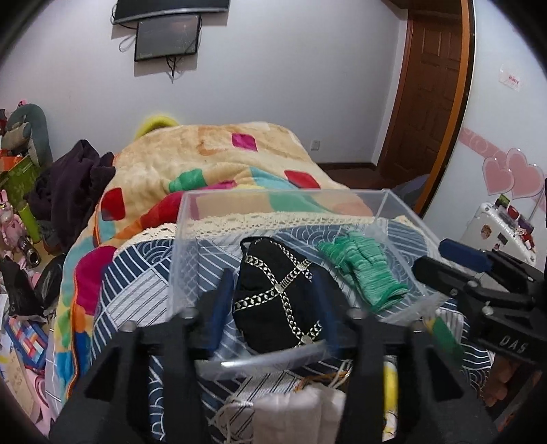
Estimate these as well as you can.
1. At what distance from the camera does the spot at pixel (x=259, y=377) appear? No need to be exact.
13 centimetres.
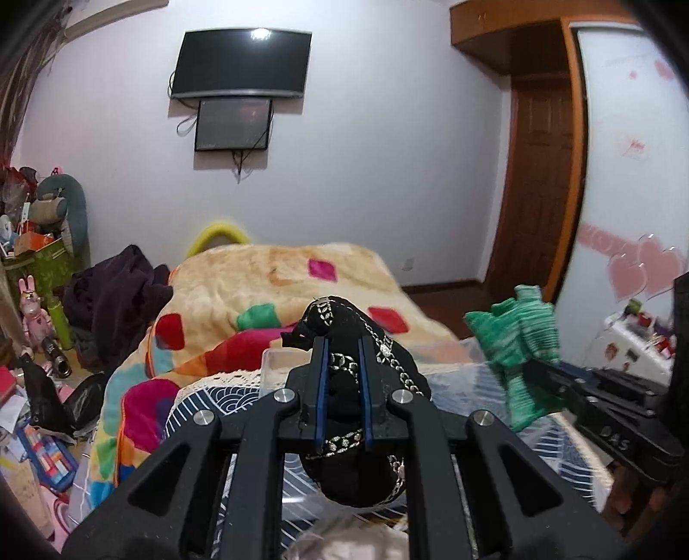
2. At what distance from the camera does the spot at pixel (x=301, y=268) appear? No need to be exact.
76 centimetres.
